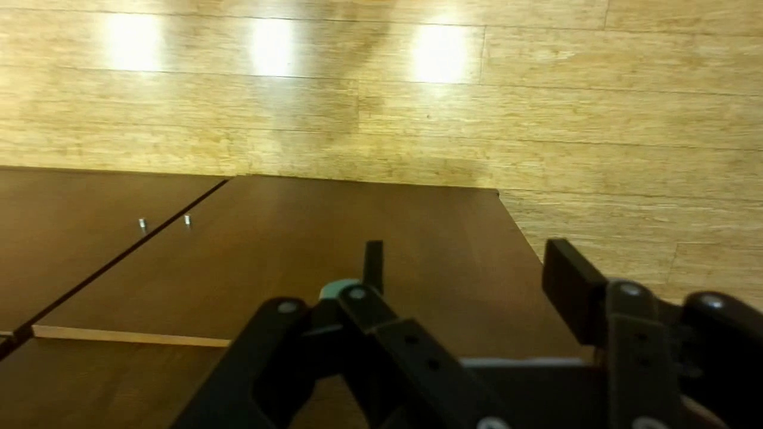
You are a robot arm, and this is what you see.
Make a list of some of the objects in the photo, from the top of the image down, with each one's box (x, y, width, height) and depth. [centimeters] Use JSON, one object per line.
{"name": "brown wooden cabinet", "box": [0, 169, 222, 166], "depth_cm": 83.4}
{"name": "brown wooden cabinet", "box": [34, 176, 546, 182], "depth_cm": 75.7}

